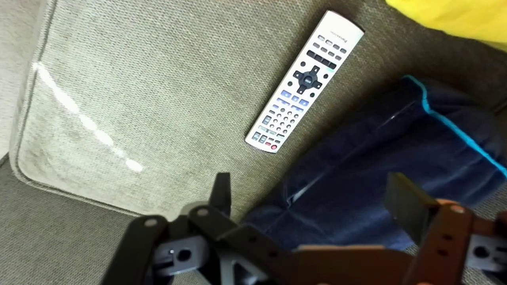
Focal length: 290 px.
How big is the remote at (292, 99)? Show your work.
Physical span ≈ 19.2 cm
Opposite edges: (260, 149), (347, 19)
Span in pixels = √((347 - 260)² + (149 - 19)²) = 156 px
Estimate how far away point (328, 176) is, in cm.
36.3
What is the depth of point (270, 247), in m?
0.088
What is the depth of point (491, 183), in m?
0.299
